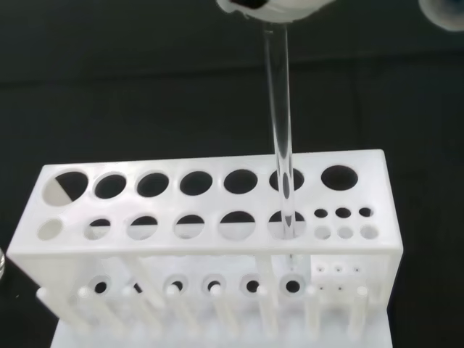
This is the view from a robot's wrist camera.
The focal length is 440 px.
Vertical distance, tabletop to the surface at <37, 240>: 8.8 cm
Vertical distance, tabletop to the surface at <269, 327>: 2.1 cm
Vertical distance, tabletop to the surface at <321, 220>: 9.0 cm
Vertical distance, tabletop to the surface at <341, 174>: 7.6 cm
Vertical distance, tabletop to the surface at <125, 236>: 9.0 cm
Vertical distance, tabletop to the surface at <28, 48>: 0.0 cm
